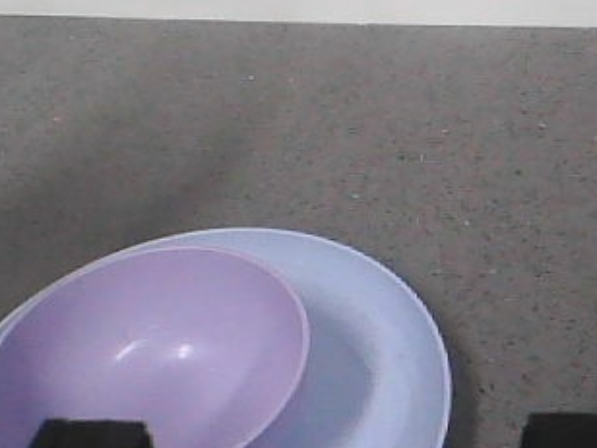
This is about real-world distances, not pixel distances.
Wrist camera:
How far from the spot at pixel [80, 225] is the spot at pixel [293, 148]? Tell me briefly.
roughly 14.0cm

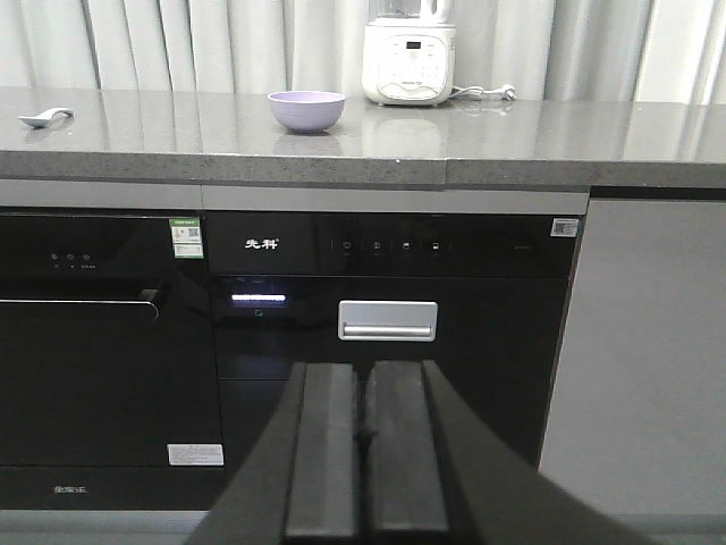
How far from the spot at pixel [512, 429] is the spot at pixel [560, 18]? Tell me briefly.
roughly 97.3cm

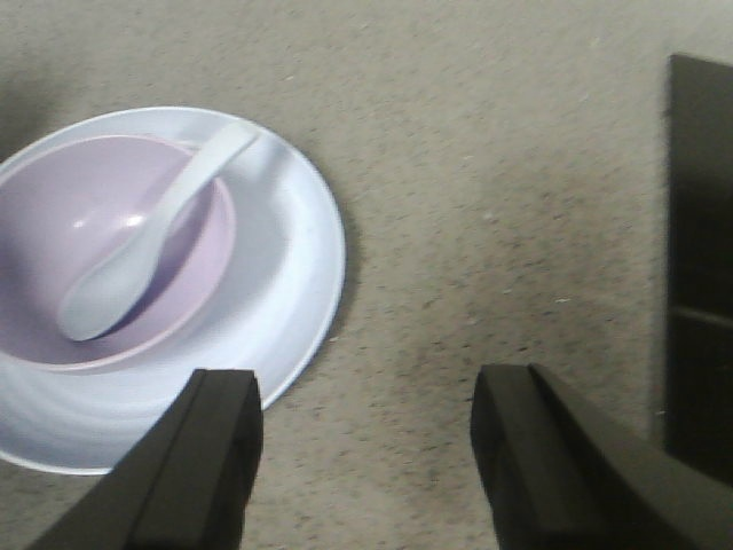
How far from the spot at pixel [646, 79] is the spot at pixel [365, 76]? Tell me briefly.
roughly 22.1cm

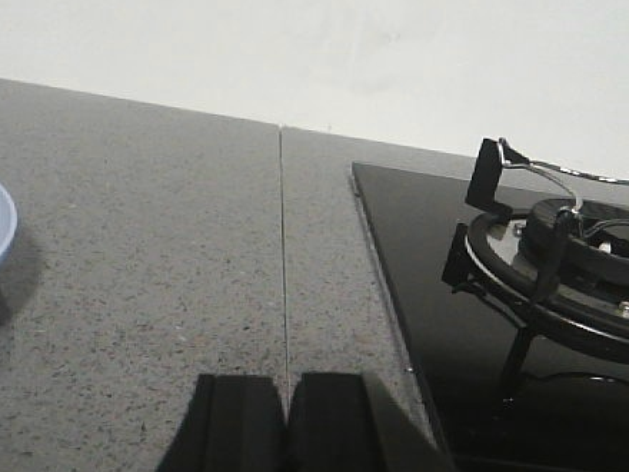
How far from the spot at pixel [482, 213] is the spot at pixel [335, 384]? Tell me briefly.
roughly 45.8cm

